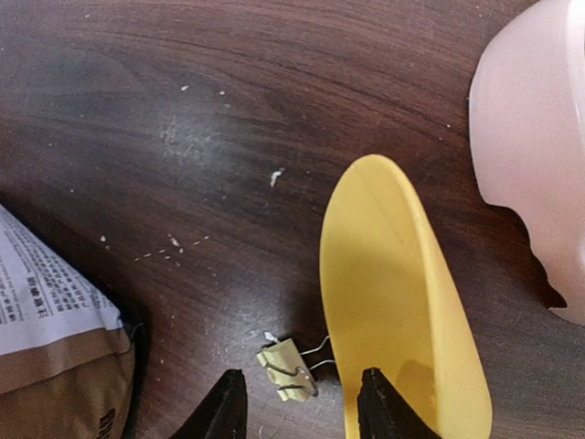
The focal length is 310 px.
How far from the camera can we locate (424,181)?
11.7 centimetres

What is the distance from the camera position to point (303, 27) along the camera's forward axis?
0.13 meters

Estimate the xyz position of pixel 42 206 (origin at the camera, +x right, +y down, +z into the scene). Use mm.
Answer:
(-168, -7, 157)

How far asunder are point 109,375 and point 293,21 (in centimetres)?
18.5

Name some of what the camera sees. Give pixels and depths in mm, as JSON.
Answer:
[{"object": "empty yellow scoop", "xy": [394, 284], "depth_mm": 81}, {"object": "small beige binder clip", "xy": [290, 369], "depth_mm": 118}]

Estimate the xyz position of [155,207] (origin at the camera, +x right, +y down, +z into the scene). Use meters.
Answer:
(-0.068, -0.005, 0.139)

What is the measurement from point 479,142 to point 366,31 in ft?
0.23

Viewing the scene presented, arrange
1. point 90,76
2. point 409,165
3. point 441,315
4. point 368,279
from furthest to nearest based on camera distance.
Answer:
point 90,76 → point 409,165 → point 368,279 → point 441,315

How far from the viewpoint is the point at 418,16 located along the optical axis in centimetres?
11.8

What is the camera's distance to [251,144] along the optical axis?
13.0cm

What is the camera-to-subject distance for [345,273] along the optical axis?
0.325 feet

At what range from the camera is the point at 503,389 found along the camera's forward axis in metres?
0.11

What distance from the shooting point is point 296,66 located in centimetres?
12.8

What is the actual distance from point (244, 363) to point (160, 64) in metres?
0.16

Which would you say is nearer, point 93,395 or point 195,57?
point 93,395

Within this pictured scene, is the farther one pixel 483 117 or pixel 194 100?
pixel 194 100

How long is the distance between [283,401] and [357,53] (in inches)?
6.30

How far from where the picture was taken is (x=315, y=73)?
126mm
